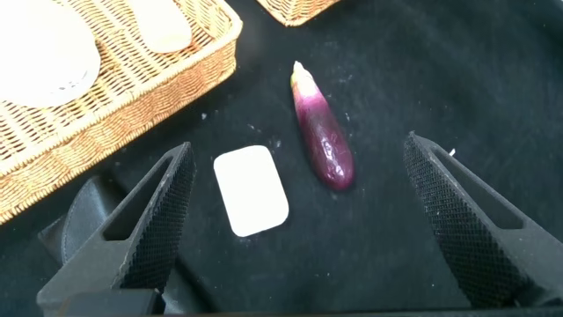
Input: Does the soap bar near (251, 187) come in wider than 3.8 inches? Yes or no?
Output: no
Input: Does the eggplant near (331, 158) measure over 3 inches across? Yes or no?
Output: no
